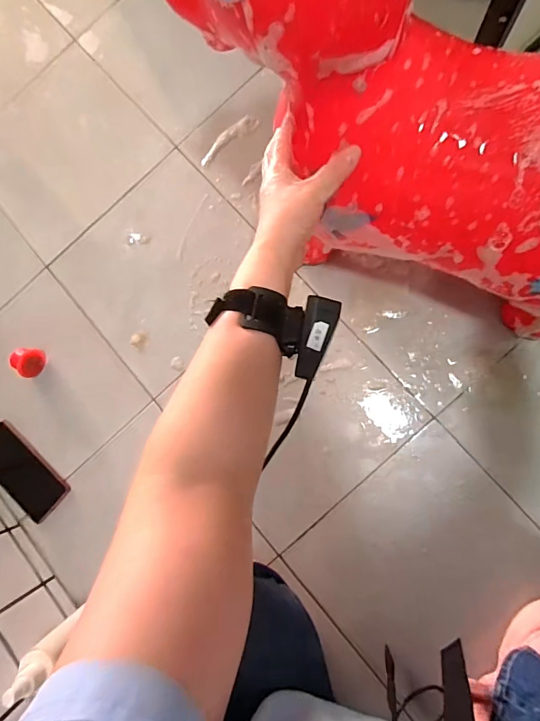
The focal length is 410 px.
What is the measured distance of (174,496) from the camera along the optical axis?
0.25 m

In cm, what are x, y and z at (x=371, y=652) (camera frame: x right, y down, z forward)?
(13.5, 38.8, 56.2)

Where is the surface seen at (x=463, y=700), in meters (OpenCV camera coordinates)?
(0.209, 0.366, 0.457)

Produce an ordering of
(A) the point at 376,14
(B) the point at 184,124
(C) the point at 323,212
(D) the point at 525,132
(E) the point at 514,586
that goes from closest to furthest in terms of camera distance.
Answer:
(A) the point at 376,14, (D) the point at 525,132, (C) the point at 323,212, (E) the point at 514,586, (B) the point at 184,124

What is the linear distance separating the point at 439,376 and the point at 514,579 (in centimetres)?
28.6

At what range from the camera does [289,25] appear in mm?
283

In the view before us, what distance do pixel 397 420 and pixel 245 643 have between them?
16.33 inches

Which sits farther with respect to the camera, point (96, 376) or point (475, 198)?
point (96, 376)

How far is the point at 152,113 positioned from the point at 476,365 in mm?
662

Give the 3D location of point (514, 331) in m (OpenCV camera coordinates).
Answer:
(0.343, -0.041, 0.575)

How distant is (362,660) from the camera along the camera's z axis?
562 millimetres

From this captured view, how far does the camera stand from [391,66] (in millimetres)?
346

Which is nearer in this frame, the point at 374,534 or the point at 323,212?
the point at 323,212

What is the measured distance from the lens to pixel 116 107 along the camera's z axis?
0.70 meters

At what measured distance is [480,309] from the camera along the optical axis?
595mm

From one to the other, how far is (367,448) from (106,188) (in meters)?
0.60

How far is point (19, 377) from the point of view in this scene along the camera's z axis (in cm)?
64.6

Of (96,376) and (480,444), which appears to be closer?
(480,444)

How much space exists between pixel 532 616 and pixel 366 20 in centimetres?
66.9

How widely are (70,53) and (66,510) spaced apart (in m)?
0.78

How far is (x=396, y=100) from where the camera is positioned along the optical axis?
13.98 inches

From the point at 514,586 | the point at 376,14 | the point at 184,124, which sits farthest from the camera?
the point at 184,124

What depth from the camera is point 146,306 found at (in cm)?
66.2
